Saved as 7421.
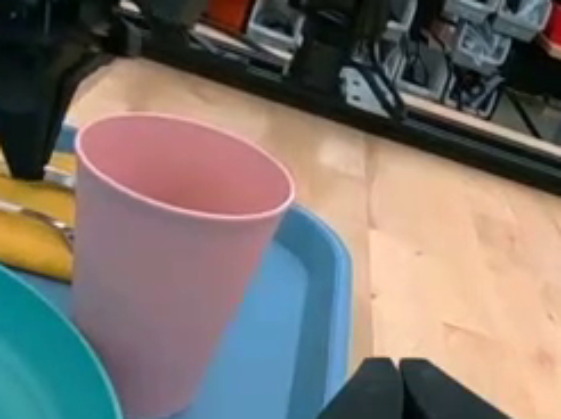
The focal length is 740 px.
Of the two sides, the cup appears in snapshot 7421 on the left.
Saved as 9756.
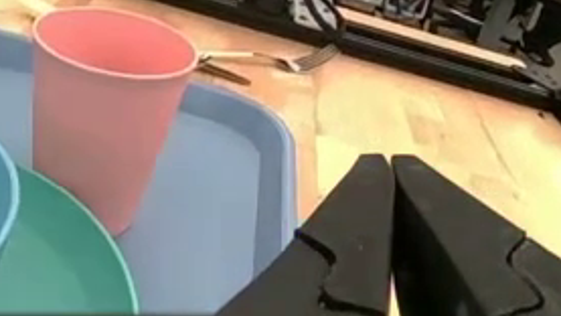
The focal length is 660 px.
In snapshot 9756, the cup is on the left.
